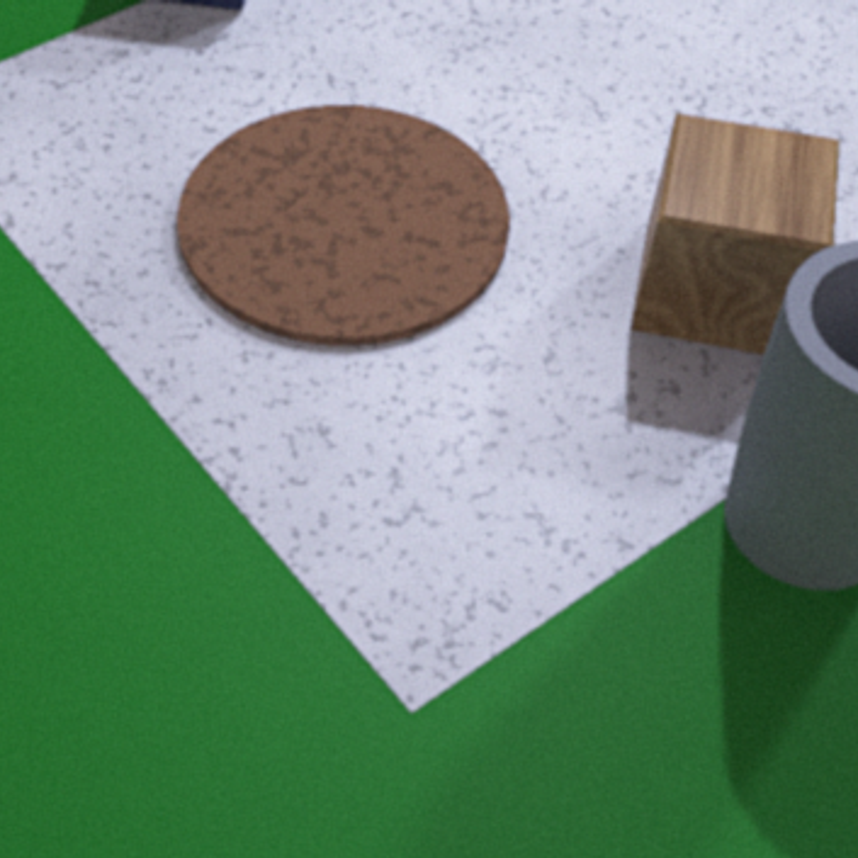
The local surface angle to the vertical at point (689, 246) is 0 deg.
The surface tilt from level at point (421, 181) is 0 deg.
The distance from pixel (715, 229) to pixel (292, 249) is 0.116 metres.
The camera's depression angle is 52 deg.
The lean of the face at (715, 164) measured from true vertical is 90 deg.
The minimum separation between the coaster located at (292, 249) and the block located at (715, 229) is 0.037 metres.
